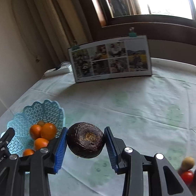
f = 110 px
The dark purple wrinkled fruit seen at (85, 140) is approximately 1.5 inches in width.
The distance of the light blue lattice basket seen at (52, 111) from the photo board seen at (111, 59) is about 10.1 inches.
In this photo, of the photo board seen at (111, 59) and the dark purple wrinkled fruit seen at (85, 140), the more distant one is the photo board.
